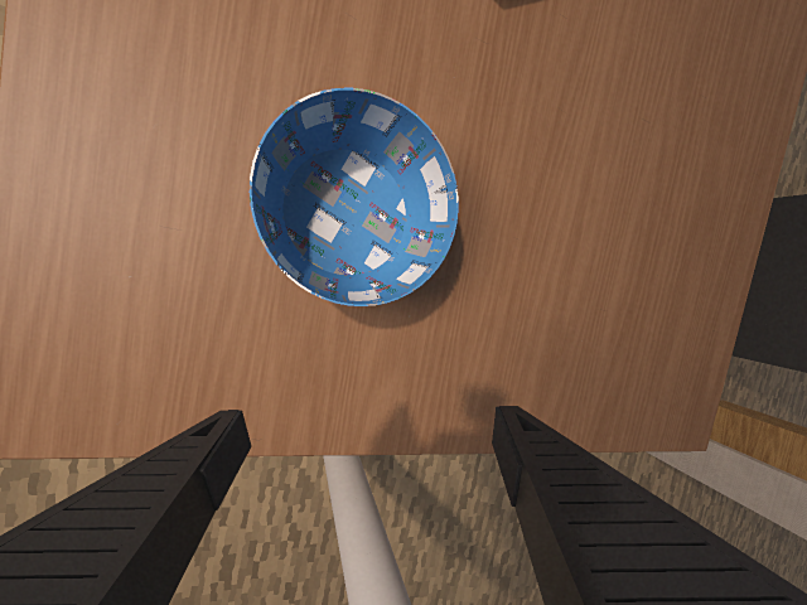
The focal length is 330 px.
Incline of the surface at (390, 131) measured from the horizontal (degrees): 76
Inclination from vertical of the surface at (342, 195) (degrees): 90
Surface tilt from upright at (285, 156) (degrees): 19
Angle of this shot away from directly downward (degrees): 20
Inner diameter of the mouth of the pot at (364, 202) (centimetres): 12.8
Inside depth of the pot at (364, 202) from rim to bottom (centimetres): 6.1
